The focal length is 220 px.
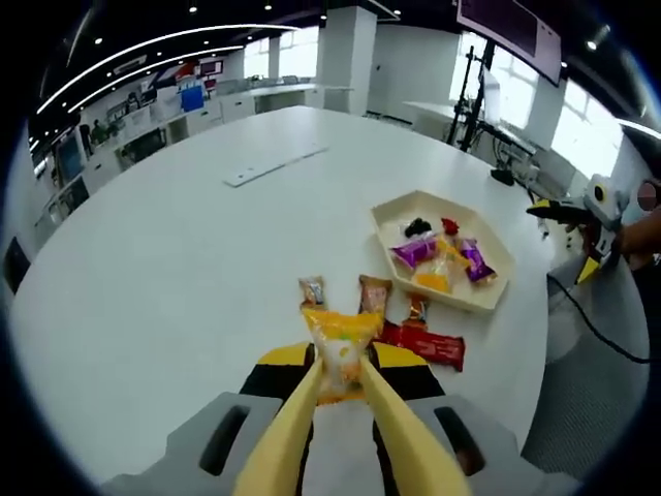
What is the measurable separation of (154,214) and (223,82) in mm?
3752

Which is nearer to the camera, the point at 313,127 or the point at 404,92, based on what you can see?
the point at 313,127

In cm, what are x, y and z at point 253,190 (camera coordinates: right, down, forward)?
(-15.6, -10.9, 36.6)

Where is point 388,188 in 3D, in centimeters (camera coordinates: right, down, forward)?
(9.4, -11.8, 39.8)

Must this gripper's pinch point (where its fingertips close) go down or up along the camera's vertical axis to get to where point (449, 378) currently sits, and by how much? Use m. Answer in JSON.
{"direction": "down", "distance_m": 0.075}

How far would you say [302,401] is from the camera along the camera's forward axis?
6.1 centimetres

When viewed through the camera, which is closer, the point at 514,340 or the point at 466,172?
the point at 514,340

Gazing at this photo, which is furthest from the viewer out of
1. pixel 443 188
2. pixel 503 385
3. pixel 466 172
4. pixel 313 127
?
pixel 313 127

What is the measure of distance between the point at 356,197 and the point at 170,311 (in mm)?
327

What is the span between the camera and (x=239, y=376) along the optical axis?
0.158 m

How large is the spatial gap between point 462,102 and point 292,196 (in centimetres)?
173.1

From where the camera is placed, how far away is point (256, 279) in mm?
235

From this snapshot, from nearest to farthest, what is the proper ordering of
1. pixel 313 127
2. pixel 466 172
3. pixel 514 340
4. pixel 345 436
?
1. pixel 345 436
2. pixel 514 340
3. pixel 466 172
4. pixel 313 127

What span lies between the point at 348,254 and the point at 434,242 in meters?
0.112

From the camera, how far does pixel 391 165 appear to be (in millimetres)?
478

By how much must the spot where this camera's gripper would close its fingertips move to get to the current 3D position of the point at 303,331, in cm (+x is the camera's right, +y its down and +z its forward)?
(-3.2, 2.7, 7.4)

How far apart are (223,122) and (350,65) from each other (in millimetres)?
2761

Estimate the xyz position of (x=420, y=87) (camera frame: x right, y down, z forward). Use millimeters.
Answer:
(1674, -3346, 3331)

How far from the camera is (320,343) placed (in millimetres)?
114

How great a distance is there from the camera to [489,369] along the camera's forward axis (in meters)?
0.168

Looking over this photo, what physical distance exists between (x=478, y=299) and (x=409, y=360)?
0.201 m

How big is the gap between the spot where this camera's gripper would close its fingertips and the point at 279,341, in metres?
0.091

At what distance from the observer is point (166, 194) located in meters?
0.357

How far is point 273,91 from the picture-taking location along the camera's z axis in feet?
7.369

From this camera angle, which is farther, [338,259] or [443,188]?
[443,188]

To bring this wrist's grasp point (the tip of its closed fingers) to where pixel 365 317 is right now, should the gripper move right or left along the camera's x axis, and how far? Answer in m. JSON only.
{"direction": "right", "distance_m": 0.019}

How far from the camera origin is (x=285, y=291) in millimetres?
228
